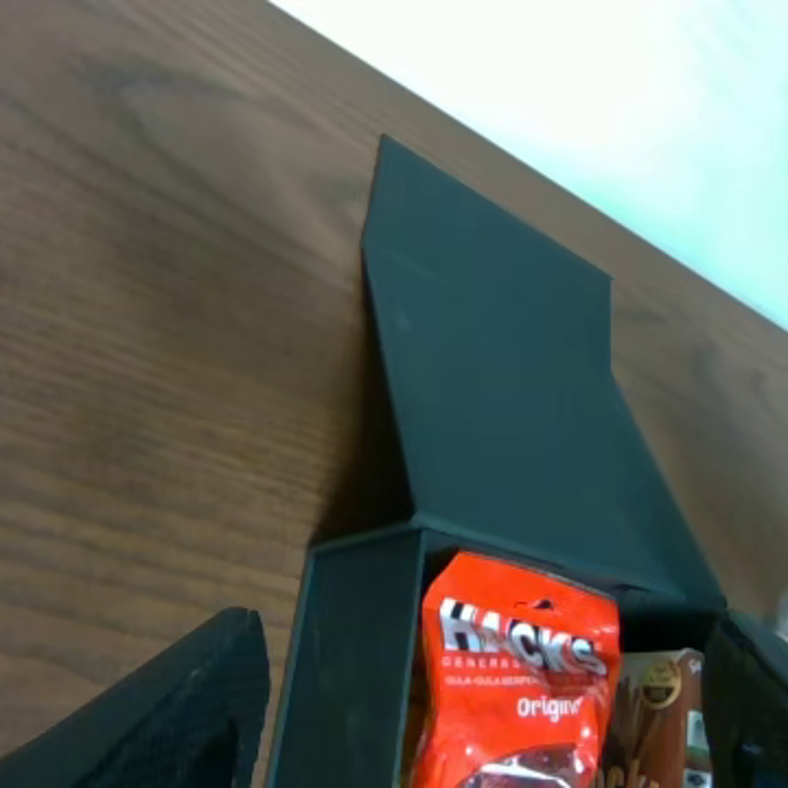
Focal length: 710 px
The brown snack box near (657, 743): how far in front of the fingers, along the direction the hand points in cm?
approx. 15.4 cm
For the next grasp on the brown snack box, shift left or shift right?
right
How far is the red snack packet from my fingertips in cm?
approx. 20.7 cm
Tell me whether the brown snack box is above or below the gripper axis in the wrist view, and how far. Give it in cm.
21.8 cm down
